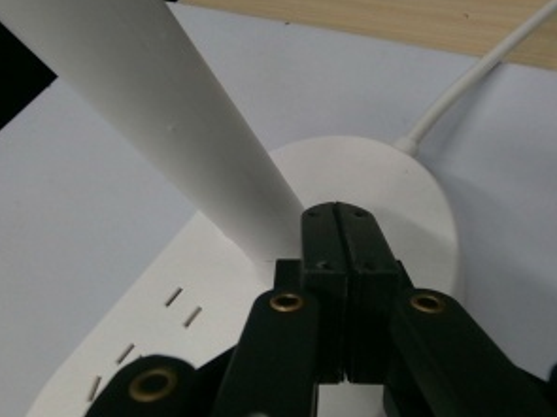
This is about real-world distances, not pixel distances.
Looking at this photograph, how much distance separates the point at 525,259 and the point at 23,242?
10.64 inches

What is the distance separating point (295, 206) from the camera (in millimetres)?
95

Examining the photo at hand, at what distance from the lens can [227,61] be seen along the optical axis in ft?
0.898

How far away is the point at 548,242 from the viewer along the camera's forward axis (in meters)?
0.131

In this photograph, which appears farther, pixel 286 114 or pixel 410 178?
pixel 286 114

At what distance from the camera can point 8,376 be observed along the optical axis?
0.202 metres

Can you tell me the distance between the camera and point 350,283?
0.073 meters

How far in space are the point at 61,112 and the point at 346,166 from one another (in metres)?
0.285

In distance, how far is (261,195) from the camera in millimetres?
100

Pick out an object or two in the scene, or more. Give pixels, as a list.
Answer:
- thin white cord (488, 65)

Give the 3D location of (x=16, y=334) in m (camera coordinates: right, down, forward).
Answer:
(-0.135, 0.065, 0.215)

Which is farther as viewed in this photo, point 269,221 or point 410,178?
point 410,178

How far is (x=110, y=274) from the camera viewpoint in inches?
8.24

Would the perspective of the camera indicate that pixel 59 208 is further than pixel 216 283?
Yes

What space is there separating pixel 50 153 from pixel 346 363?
0.300 m

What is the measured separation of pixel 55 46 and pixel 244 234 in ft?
0.201

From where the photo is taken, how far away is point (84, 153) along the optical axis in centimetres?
28.6

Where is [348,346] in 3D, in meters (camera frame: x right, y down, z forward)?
(0.013, 0.026, 0.076)
